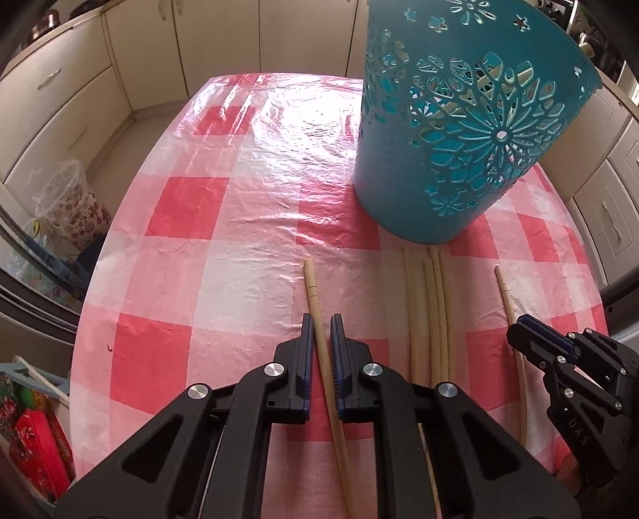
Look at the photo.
### Find the real distance, not the image one, between the point at <265, 297> and the point at <470, 337>. Answer in a sentence.
The Euclidean distance from the point at <265, 297> to the point at <470, 337> measures 5.2 in.

### What is the true 3D distance from the point at <324, 224> to the point at <445, 194>? Answer in a sentence.
Between the point at <324, 224> and the point at <445, 194>, the distance is 3.1 in.

### What depth does the camera see the point at <422, 159> at? Answer in a sentence.
The camera is separated from the point at <422, 159> by 4.1 in.

### distance camera the point at <345, 310>
Answer in a sentence.
From where the picture was taken, the point at <345, 310> is about 5.3 in away.

### What's the spatial distance between the point at <422, 159> and the point at <157, 169>? Answer in a sentence.
The real-world distance between the point at <422, 159> and the point at <157, 169> is approximately 7.8 in.

